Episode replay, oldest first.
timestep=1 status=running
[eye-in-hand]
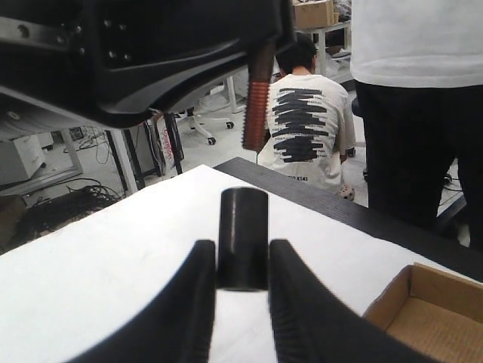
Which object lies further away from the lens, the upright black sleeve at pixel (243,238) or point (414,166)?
The farther one is point (414,166).

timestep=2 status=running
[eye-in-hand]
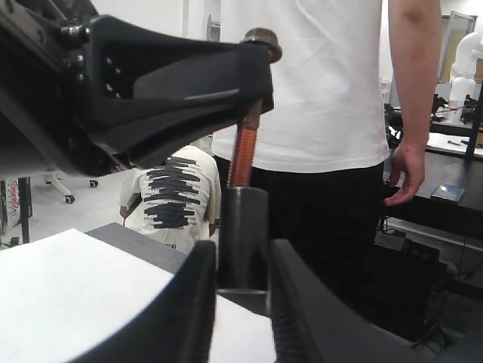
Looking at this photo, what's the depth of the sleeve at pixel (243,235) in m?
0.125 m, roughly.

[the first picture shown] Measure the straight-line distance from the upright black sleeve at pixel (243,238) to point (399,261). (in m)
Just about 0.406 m.

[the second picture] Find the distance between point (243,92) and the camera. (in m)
Close to 0.149 m.

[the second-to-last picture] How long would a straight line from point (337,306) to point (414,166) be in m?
Straight line: 0.692 m.

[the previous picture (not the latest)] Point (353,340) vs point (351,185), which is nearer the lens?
Point (353,340) is closer.

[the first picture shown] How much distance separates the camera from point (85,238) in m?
Around 0.606 m.

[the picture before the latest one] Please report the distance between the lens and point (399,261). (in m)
That's 0.458 m.

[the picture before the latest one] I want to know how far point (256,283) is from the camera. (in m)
Somewhere near 0.111 m.

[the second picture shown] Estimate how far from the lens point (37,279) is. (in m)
Approximately 0.566 m.

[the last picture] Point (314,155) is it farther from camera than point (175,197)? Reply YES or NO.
NO

